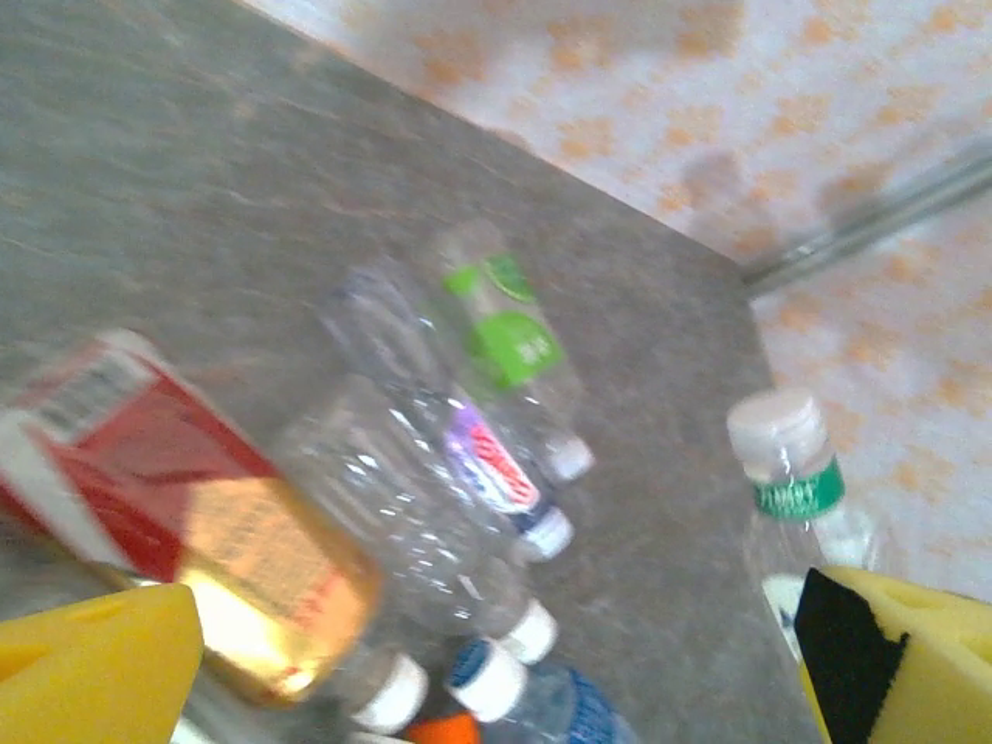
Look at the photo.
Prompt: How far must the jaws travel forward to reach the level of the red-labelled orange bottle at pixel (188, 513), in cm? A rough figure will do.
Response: 9 cm

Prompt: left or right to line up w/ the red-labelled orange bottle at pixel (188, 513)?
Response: left

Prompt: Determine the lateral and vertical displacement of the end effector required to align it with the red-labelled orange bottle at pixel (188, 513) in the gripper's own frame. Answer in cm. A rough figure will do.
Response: 10 cm left / 6 cm down

